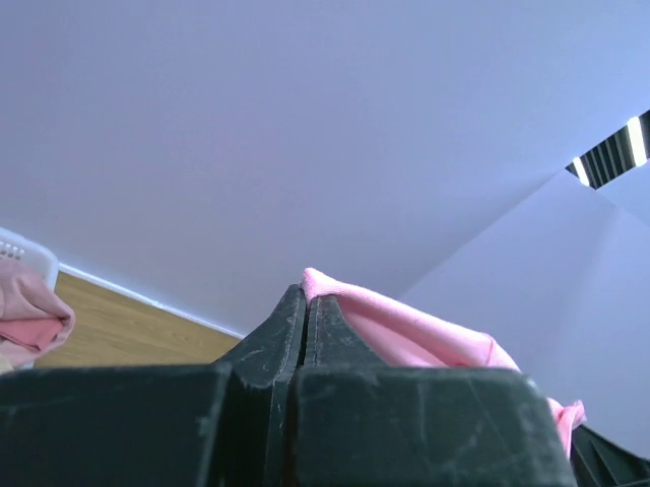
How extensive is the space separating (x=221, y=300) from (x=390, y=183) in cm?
51.2

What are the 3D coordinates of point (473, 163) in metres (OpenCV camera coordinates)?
(0.335, -0.196, 0.908)

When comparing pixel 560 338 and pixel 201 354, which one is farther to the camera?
pixel 560 338

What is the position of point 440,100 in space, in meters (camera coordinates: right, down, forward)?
(0.221, -0.292, 0.778)

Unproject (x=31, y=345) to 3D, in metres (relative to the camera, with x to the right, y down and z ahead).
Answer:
(-0.399, 0.130, 0.530)

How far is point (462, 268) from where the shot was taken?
3.578 ft

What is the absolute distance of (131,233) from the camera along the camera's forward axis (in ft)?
2.667

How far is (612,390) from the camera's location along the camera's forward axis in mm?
1163

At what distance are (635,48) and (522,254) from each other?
0.500 m

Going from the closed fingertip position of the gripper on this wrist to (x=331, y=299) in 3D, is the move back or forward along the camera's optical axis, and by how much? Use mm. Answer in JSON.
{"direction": "back", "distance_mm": 24}

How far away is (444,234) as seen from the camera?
1.051 metres

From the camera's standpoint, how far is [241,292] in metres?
1.011

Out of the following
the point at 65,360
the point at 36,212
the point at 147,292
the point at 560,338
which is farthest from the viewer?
the point at 560,338

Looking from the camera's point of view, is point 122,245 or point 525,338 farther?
point 525,338

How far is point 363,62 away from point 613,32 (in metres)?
0.497

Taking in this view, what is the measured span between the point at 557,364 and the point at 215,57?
1.190 m

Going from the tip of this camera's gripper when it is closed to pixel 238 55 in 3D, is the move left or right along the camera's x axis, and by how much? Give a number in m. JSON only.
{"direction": "left", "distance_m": 0.139}

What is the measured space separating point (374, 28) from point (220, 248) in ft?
1.774

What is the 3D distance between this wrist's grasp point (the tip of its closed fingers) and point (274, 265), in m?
0.838

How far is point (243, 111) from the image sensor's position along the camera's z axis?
702 mm

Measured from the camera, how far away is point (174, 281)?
0.930 meters

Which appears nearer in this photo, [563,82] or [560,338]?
[563,82]

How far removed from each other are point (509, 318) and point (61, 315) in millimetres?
1056

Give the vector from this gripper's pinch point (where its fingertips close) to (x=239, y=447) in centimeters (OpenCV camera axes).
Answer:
(-0.5, 0.8, -10.2)

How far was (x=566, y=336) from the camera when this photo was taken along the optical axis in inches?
44.12

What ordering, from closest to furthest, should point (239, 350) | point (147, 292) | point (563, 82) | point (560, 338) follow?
point (239, 350) → point (563, 82) → point (147, 292) → point (560, 338)

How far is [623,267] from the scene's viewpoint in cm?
103.1
